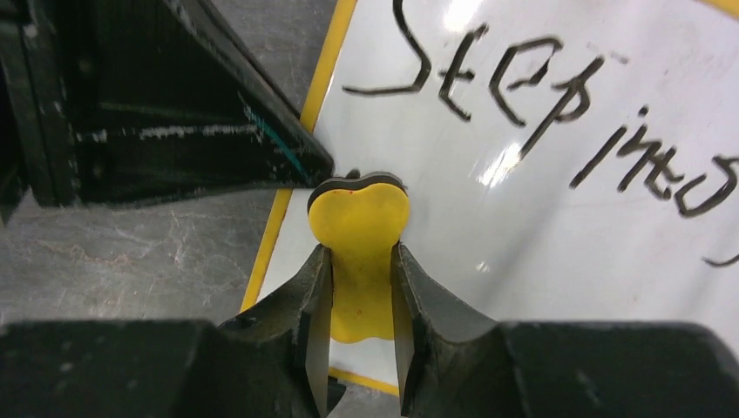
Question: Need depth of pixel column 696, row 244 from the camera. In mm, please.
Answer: Approximately 159 millimeters.

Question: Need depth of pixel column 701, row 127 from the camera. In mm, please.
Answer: Approximately 137 millimeters.

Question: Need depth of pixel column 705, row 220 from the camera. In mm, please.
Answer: Approximately 154 millimeters.

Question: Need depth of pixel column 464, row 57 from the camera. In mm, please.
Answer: Approximately 128 millimeters.

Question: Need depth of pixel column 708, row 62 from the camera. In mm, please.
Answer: Approximately 128 millimeters.

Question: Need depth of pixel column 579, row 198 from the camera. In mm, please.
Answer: Approximately 149 millimeters.

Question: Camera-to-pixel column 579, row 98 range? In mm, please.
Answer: The depth is 133 millimeters.

